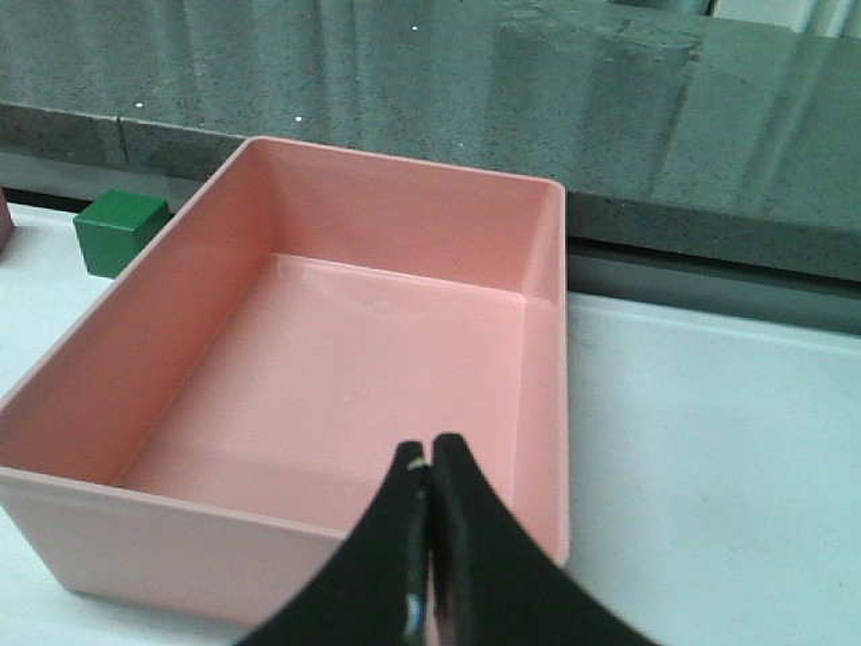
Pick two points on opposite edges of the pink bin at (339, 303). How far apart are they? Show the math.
Real size ≈ 25.2 cm
Opposite edges: (23, 380), (565, 380)
Apparent size = 565 − 23 = 542 px
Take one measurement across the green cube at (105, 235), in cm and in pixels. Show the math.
Real size ≈ 6.7 cm
Opposite edges: (83, 258), (146, 196)
Apparent size = √((146 − 83)² + (258 − 196)²) = 88 px
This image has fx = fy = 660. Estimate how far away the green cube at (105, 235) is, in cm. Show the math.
Depth = focal length × real size ÷ apparent size = 660 × 6.7 ÷ 88 = 50.2 cm
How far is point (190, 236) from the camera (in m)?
0.418
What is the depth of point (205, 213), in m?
0.433
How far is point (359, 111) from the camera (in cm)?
58.4
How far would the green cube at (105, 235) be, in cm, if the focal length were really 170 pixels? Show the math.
Depth = focal length × real size ÷ apparent size = 170 × 6.7 ÷ 88 = 12.9 cm
